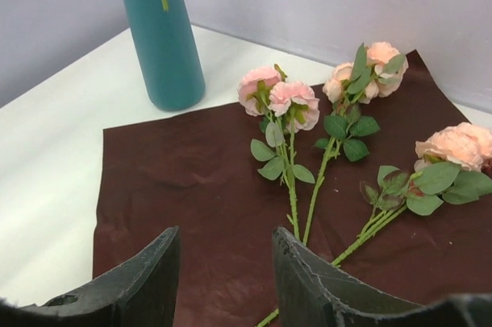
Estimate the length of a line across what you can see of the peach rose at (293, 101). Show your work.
Real size ~ 7.9 cm
Edge pixels: (275, 85), (316, 121)
Size in pixels = sqrt((316 - 275)**2 + (121 - 85)**2) = 55 px
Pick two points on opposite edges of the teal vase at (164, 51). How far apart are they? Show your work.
Real size ~ 8.9 cm
Edge pixels: (138, 58), (195, 44)
Size in pixels = sqrt((195 - 138)**2 + (58 - 44)**2) = 59 px
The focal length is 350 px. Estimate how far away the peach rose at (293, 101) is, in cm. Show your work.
Depth = focal length * real size / size in pixels = 350 * 7.9 / 55 = 50.3 cm
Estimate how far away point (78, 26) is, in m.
0.740
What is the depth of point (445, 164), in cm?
39.7
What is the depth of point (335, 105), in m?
0.524
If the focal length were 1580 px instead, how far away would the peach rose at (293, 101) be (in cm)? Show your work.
Depth = focal length * real size / size in pixels = 1580 * 7.9 / 55 = 226.9 cm
